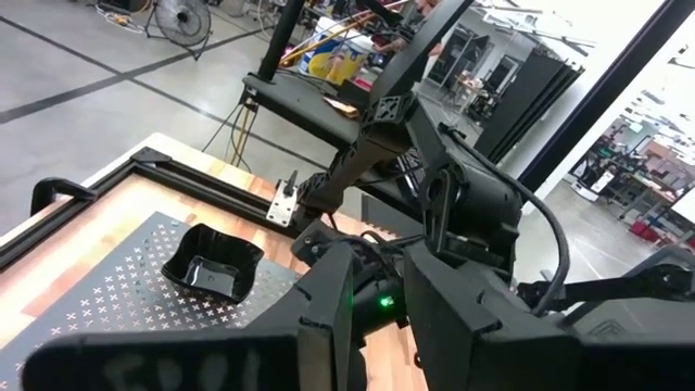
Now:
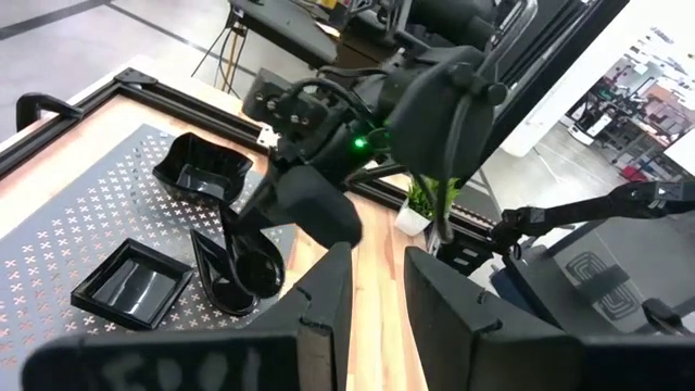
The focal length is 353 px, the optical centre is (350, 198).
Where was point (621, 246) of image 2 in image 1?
[645, 313]
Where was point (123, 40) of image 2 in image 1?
[141, 111]
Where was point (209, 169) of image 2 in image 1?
[218, 260]
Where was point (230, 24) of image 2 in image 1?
[243, 100]
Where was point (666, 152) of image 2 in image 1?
[673, 208]
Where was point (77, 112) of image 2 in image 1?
[91, 194]
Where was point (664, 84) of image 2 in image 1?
[660, 141]
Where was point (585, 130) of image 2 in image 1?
[589, 187]
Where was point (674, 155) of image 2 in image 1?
[683, 211]
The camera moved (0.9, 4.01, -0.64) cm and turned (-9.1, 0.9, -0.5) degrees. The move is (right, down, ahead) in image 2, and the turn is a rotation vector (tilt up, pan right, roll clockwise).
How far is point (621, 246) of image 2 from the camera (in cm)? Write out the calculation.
In image 1: (645, 313)
Lens distortion: small
Without the rotation = (645, 313) rotated by (9.1, -0.9, 0.5) degrees = (624, 255)
Parallax in y = 255 - 246 = 9 px, too small to triangulate
Estimated depth ≈ 149.7 cm
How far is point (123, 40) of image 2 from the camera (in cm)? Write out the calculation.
In image 1: (141, 111)
Lens distortion: small
Without the rotation = (141, 111) rotated by (9.1, -0.9, 0.5) degrees = (123, 45)
Parallax in y = 45 - 40 = 5 px, too small to triangulate
Estimated depth ≈ 235.7 cm
